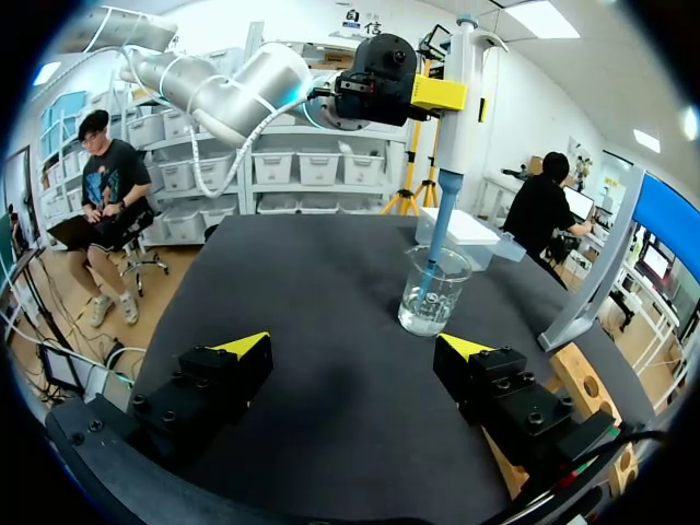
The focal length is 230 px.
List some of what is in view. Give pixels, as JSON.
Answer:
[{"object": "part-filled beaker", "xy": [424, 306]}]

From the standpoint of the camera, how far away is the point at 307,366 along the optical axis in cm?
19.2

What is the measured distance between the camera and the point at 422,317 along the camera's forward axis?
22.3 cm

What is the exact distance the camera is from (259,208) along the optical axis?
1671mm

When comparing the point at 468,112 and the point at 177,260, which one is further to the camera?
the point at 177,260

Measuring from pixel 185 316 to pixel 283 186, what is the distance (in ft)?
4.791

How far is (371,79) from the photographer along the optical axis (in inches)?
6.81

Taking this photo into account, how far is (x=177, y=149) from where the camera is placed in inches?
55.78

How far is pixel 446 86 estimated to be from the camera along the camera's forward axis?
12.1 cm

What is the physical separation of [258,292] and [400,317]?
175mm

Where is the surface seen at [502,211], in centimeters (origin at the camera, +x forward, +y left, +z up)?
(241.8, -184.6, 54.4)

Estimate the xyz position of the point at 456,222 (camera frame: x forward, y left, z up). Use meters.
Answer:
(0.364, -0.174, 0.056)

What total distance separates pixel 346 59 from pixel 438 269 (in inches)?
74.26

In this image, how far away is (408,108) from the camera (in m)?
0.195

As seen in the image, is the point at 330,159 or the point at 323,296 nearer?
the point at 323,296

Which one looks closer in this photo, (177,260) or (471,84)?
(471,84)

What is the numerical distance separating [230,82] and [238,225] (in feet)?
0.921

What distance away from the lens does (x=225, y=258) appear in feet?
1.067
